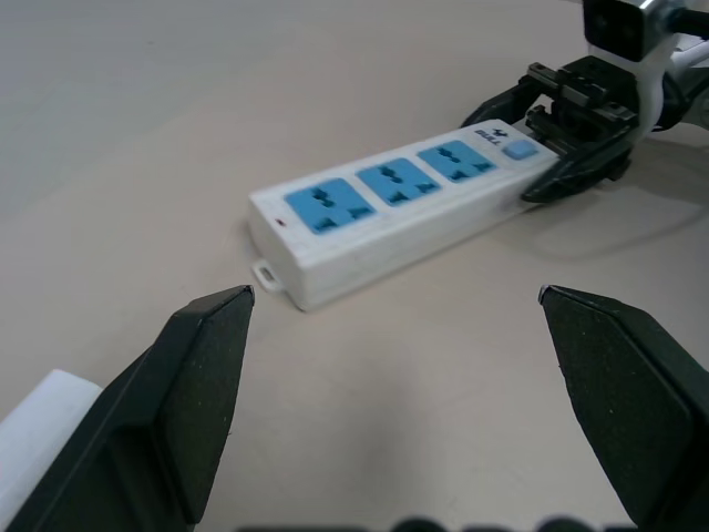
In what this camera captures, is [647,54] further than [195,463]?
Yes

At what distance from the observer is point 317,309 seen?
8.26 inches

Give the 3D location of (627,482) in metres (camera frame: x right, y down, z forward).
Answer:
(0.046, 0.036, 0.072)

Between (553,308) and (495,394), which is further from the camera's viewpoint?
(495,394)

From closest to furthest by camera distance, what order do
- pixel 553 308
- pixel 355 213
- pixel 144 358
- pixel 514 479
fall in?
1. pixel 144 358
2. pixel 553 308
3. pixel 514 479
4. pixel 355 213

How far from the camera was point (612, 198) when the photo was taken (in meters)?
0.281

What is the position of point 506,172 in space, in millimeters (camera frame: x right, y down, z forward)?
(82, -53, 234)

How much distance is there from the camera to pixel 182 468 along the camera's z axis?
0.213ft

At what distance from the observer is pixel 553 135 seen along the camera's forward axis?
28.7cm

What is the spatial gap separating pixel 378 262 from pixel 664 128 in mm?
228

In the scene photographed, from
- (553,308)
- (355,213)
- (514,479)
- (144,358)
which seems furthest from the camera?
(355,213)

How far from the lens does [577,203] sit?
0.276 m

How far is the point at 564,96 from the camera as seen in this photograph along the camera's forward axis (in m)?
0.275

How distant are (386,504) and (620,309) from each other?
109mm

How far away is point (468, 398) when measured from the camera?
0.178 m

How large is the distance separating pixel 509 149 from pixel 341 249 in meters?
0.125

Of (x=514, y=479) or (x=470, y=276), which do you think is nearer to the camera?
(x=514, y=479)

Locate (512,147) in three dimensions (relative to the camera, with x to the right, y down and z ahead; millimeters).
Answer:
(90, -70, 247)

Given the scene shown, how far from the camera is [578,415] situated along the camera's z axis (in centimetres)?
8.9

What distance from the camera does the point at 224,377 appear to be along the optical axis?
8.4 cm

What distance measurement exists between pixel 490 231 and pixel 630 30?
13.2 centimetres

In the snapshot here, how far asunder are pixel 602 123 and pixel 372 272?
0.171m

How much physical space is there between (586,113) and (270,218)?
0.677 ft
